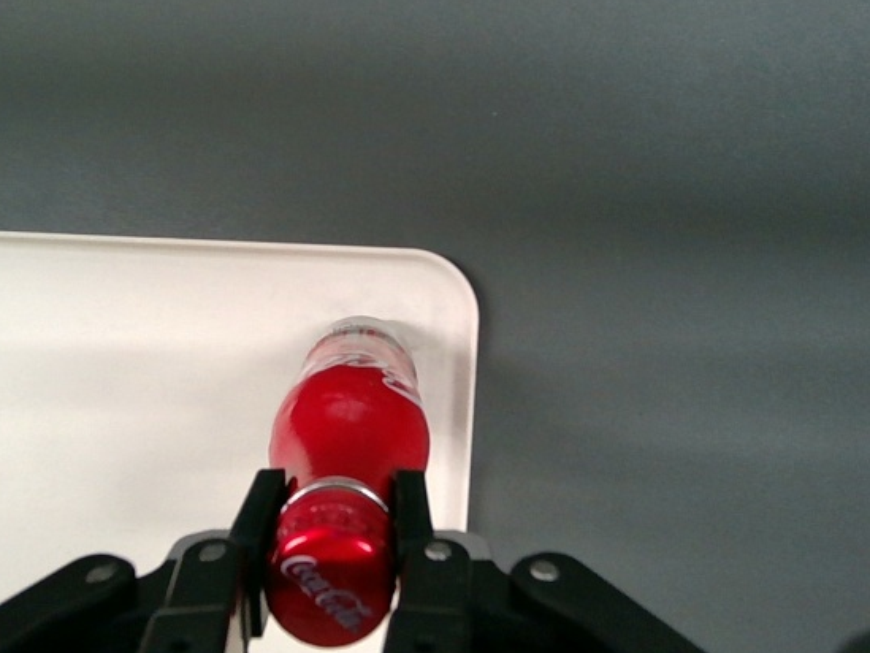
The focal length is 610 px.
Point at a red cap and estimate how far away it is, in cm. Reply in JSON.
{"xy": [328, 587], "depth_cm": 11.7}
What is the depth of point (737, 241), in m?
0.305
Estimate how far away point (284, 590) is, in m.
0.117
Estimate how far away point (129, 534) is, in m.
0.332
